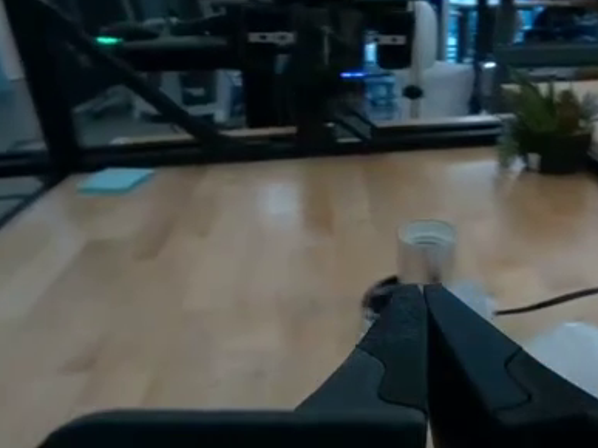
Query: how far is it point [159, 238] to point [153, 399]
Measure in m.
Result: 0.244 m
Query: Point [567, 70] — depth (m)?
Result: 2.134 m
Query: How far is point [399, 68] from me, looking through this camera (m)?
Result: 0.568 m
Query: farther from camera: point [153, 399] than point [167, 268]?
Result: no
Query: Give me the range from the camera to point [159, 238]. Measure in m.
Result: 0.558 m
Query: From where the camera stands, is point [178, 400] or point [360, 295] closer?
Result: point [178, 400]
